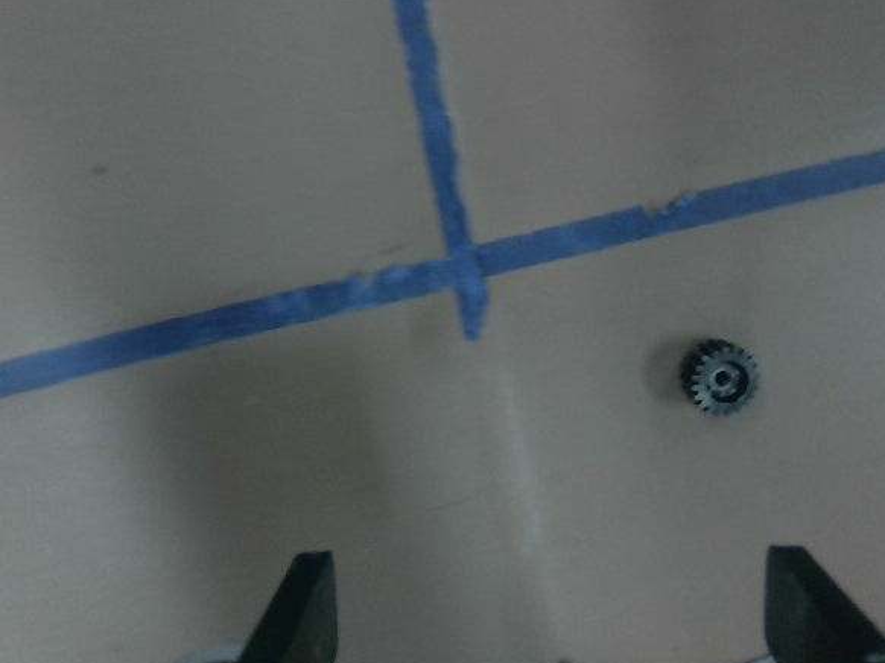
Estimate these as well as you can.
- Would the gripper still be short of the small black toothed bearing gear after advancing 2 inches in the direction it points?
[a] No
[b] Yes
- a
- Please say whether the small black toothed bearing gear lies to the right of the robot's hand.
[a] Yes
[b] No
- a
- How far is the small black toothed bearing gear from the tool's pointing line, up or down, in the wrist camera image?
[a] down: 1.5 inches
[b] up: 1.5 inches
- b
